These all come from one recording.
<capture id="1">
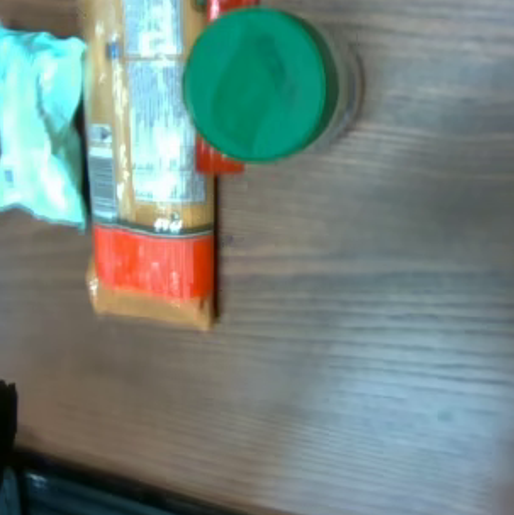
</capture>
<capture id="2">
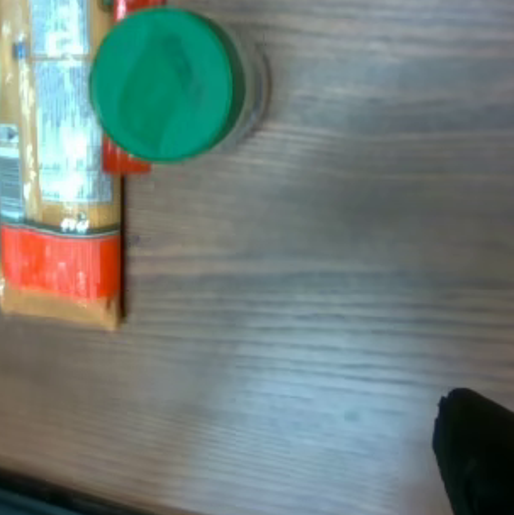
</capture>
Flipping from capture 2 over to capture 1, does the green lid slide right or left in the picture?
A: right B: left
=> A
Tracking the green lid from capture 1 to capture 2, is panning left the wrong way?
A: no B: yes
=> A
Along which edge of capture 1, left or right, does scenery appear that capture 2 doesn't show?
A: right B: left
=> B
